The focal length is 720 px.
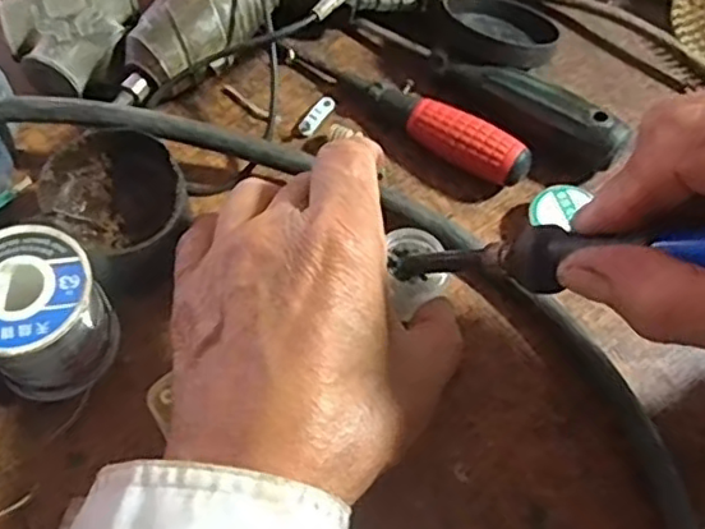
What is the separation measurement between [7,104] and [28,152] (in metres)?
0.04

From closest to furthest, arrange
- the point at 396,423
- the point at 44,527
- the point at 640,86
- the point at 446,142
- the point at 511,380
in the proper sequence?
the point at 396,423, the point at 44,527, the point at 511,380, the point at 446,142, the point at 640,86

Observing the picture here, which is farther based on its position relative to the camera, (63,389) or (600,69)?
(600,69)

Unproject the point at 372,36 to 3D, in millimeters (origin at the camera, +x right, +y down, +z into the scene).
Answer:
(10, -121, 385)

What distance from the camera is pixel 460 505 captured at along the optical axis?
27.3cm

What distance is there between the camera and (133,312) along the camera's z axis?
0.30 m

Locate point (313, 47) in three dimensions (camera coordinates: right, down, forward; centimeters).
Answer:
(-2.1, -11.4, 38.0)

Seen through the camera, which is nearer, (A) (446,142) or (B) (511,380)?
(B) (511,380)

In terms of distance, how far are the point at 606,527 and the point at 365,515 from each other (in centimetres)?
8.8

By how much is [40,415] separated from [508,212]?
0.723 feet

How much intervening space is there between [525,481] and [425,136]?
6.17 inches

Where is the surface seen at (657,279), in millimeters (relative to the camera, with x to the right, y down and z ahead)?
(81, 4, 199)

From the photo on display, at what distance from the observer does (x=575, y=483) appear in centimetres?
27.9

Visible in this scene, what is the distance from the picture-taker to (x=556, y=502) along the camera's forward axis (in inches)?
10.84

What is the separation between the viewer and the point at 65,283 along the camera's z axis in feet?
0.84

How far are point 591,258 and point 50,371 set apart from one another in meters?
0.20

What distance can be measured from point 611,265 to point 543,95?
15.2 cm

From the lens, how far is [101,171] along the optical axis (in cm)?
31.3

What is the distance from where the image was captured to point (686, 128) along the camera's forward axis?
0.628 ft

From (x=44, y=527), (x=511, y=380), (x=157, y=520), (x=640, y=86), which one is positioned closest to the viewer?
(x=157, y=520)

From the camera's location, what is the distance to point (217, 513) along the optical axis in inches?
7.42

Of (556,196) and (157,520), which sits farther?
(556,196)

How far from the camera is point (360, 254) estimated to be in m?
0.23
